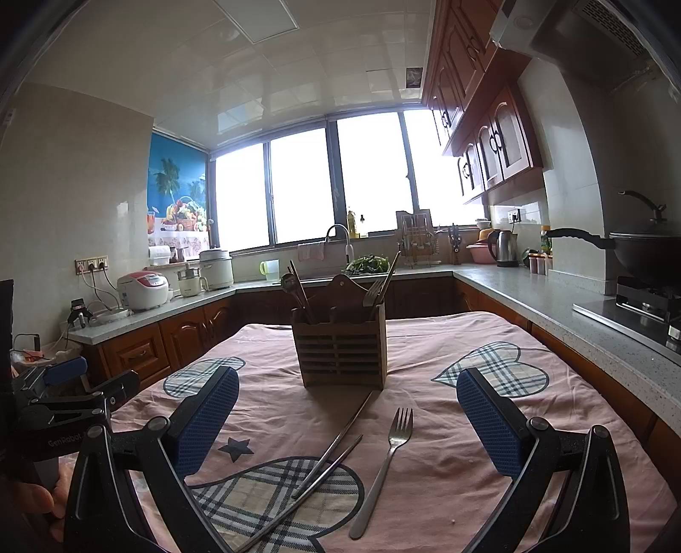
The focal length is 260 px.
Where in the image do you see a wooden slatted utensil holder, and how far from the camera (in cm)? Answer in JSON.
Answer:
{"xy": [342, 348], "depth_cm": 40.6}

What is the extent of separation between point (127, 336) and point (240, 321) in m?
0.927

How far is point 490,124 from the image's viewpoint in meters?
1.008

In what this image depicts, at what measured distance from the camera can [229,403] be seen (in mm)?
96

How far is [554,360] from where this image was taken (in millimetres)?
344

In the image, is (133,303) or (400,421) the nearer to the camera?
(400,421)

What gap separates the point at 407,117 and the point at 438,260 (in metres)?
1.395

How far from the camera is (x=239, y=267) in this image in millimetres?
2285

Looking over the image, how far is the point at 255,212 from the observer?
2.378m

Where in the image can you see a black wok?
[639,255]

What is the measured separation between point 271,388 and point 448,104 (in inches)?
71.44

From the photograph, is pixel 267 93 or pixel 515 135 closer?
pixel 515 135

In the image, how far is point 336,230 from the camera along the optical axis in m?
2.074

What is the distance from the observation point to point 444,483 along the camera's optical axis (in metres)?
0.188

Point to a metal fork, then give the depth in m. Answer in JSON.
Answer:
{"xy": [385, 466], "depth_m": 0.229}

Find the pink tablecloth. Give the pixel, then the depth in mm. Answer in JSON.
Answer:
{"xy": [430, 365], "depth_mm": 454}

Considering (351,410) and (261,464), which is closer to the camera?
(261,464)

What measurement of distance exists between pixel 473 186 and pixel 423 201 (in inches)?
23.20

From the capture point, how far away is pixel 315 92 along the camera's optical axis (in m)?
1.648

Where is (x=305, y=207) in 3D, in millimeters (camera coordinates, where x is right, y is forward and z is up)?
(-373, 2297, 769)

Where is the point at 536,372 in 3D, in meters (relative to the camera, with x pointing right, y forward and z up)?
(0.311, 0.331, -0.132)
